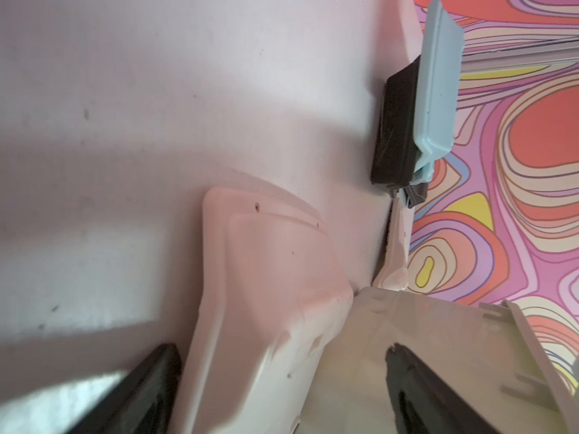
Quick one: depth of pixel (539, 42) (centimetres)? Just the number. 57.1
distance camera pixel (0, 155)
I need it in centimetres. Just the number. 5.1
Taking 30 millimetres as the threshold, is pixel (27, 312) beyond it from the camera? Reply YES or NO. YES
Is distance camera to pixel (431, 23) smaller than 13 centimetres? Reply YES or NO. NO
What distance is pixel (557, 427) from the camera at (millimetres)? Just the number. 131
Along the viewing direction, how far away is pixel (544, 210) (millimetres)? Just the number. 625
